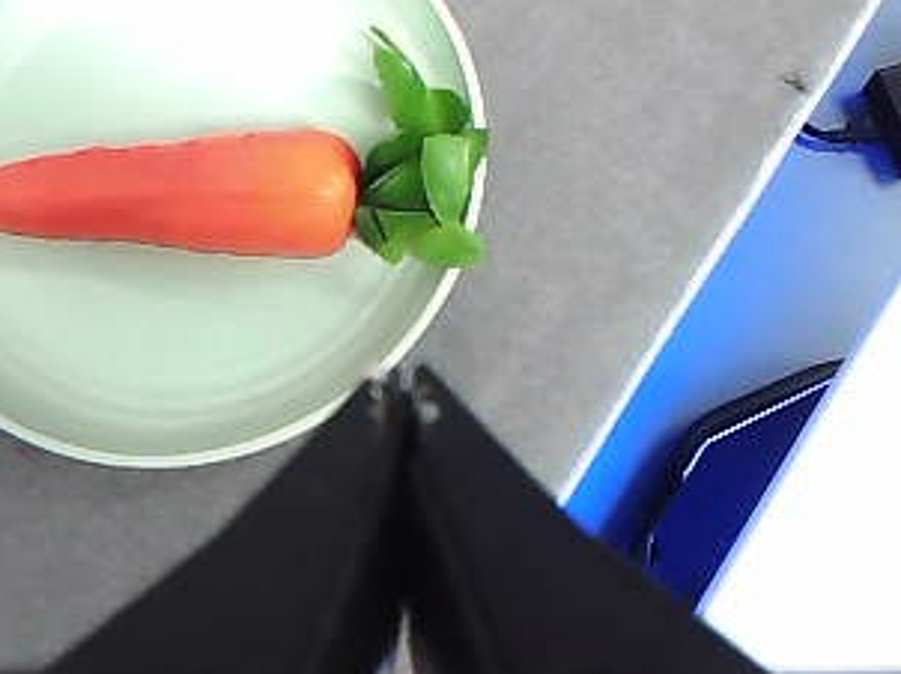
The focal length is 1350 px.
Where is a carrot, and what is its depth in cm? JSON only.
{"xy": [249, 195], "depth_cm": 41.9}
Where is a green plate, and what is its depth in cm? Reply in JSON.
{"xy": [150, 10], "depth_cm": 47.6}
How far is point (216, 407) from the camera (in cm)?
42.8
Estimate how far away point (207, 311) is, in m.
0.441
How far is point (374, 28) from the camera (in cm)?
46.2
